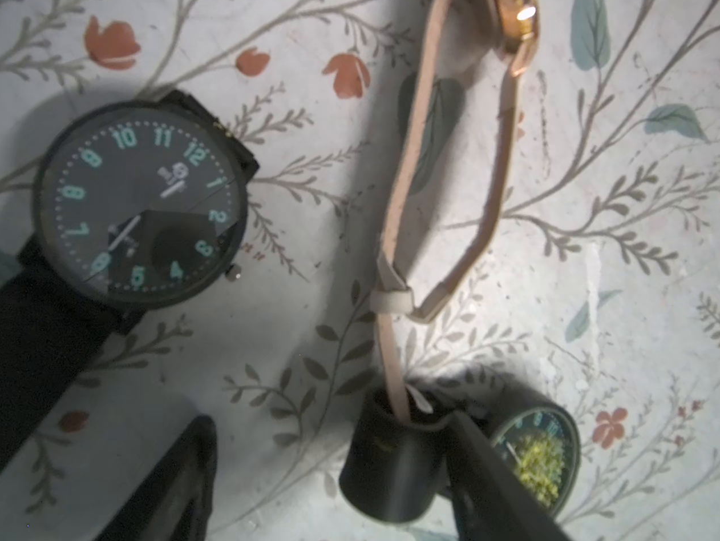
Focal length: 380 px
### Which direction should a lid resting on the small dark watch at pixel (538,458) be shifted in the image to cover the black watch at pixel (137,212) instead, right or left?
left

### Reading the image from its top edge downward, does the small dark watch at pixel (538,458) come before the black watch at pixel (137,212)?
no

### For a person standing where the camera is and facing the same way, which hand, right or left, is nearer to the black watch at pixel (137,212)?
left

